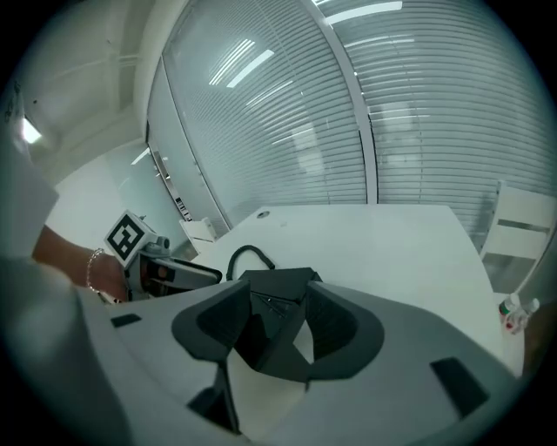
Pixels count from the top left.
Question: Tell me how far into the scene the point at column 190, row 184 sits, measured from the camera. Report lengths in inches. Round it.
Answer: 45

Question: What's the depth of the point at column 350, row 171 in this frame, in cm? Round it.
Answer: 41

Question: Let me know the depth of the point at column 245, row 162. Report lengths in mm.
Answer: 644

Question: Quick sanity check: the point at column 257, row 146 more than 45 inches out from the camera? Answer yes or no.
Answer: No.

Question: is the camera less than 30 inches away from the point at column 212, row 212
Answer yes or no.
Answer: No.

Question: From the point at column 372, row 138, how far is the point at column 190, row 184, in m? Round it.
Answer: 1.45

